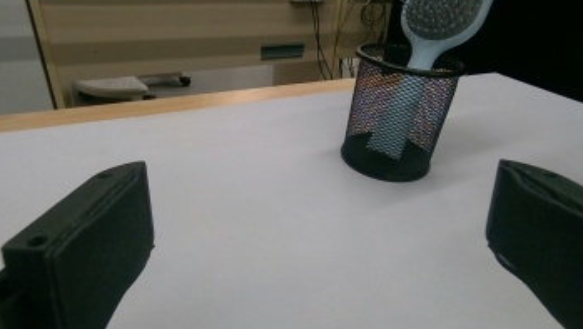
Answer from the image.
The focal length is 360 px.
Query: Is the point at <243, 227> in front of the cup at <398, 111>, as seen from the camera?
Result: Yes.
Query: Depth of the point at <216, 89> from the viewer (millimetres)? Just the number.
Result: 2125
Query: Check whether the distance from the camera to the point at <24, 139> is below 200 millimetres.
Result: No.
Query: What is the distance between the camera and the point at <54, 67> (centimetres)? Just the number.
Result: 117.2
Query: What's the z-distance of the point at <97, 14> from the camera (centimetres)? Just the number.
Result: 116.3
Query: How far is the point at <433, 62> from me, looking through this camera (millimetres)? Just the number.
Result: 314
